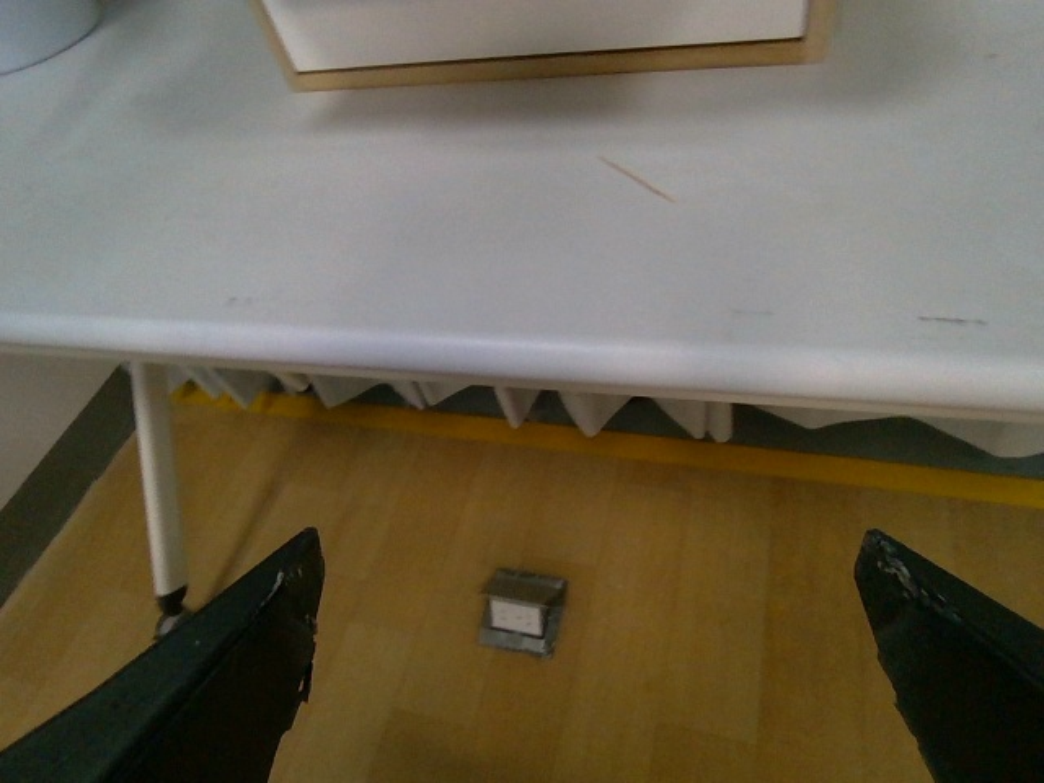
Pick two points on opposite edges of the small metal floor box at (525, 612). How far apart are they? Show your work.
Actual span ≈ 10.5 cm
Edge pixels: (487, 605), (560, 619)
Span in the image = √((560 - 487)² + (619 - 605)²) = 74 px
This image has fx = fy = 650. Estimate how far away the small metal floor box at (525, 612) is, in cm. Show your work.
Distance from the camera = focal length · actual span / span in the image = 650 · 10.5 / 74 = 92.2 cm
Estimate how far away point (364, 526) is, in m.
1.001
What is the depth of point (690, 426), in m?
1.001
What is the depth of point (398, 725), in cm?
88.9
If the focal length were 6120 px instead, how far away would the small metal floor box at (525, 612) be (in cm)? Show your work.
Distance from the camera = focal length · actual span / span in the image = 6120 · 10.5 / 74 = 868.4 cm
